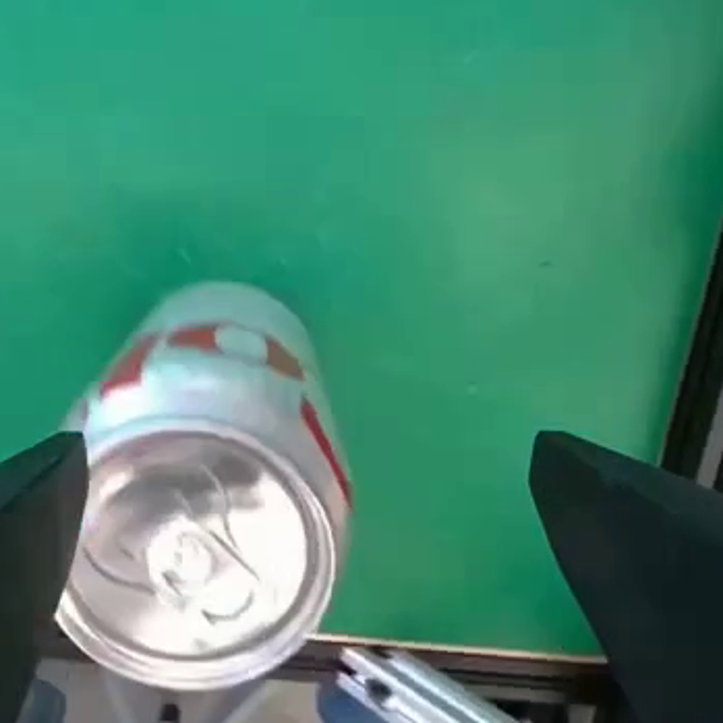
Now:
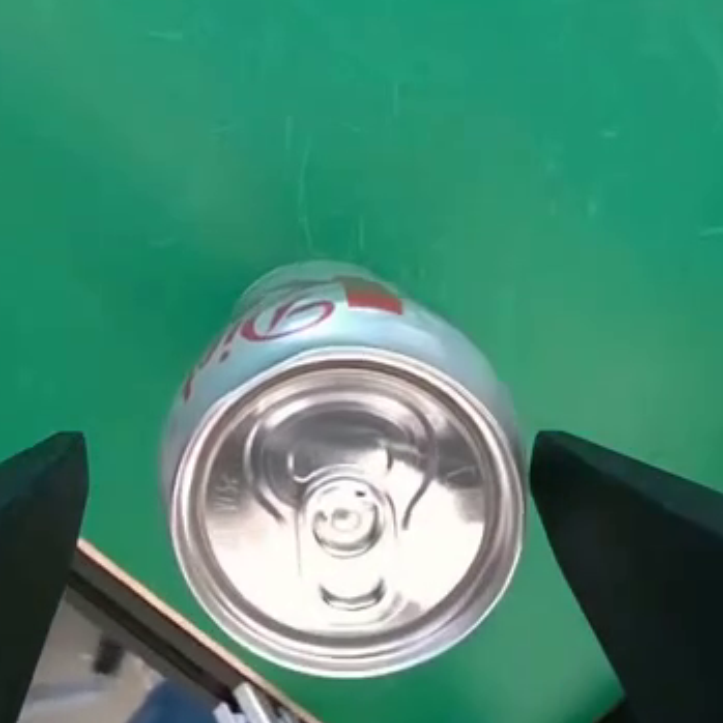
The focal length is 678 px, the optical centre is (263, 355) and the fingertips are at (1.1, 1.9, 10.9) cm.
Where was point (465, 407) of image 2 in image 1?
[244, 441]
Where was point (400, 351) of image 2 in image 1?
[180, 414]
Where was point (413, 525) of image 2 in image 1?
[241, 544]
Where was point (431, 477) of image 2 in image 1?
[228, 507]
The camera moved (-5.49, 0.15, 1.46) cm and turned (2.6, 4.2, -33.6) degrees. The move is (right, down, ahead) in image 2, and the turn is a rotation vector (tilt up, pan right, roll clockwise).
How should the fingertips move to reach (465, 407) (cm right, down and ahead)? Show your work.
Same point in image 1: (244, 441)
Lens distortion: small
With the camera's turn undone = (244, 441) rotated by (-2.6, -4.2, 33.6) degrees = (143, 432)
Parallax in x = 143 - 465 = -322 px
Pixels from centre = 143 - 263 = -120 px
Depth = (focal length * move right - pixels from centre * move ahead) / parallax = (678 * (-5.49) - (-120) * 1.46) / (-322) = (-3722.22 - (-175.2)) / (-322) = -3547.02 / (-322) = 11.0 cm
Right of the camera = (x - centre x) * depth / focal length = (465 - 263) * 11.0 / 678 = 3.3 cm
Down from the camera = (y - centre y) * depth / focal length = (407 - 355) * 11.0 / 678 = 0.8 cm
Offset = (right, down, depth) - fingertips = (3.3, 0.8, 11.0) - (1.1, 1.9, 10.9) = (2.2, -1.1, 0.1) cm
If I closed now, would that point be between the fingertips? maybe
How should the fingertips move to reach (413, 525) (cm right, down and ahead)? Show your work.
Same point in image 1: (241, 544)
Lens distortion: small
With the camera's turn undone = (241, 544) rotated by (-2.6, -4.2, 33.6) degrees = (81, 519)
Parallax in x = 81 - 413 = -332 px
Pixels from centre = 81 - 263 = -182 px
Depth = (focal length * move right - pixels from centre * move ahead) / parallax = (678 * (-5.49) - (-182) * 1.46) / (-332) = (-3722.22 - (-265.72)) / (-332) = -3456.5 / (-332) = 10.4 cm
Right of the camera = (x - centre x) * depth / focal length = (413 - 263) * 10.4 / 678 = 2.3 cm
Down from the camera = (y - centre y) * depth / focal length = (525 - 355) * 10.4 / 678 = 2.6 cm
Offset = (right, down, depth) - fingertips = (2.3, 2.6, 10.4) - (1.1, 1.9, 10.9) = (1.2, 0.7, -0.5) cm
If I closed now, would that point be between the fingertips? yes
